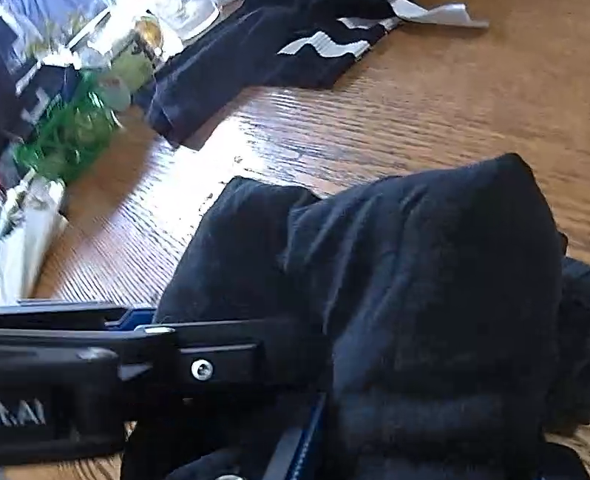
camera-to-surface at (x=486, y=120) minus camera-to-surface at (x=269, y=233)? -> Approximately 2.9 inches.
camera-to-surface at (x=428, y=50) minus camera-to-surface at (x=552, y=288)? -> Approximately 7.0 inches.
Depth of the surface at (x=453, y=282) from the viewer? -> Approximately 3.7 inches.
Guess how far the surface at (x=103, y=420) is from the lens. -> Approximately 3.5 inches.
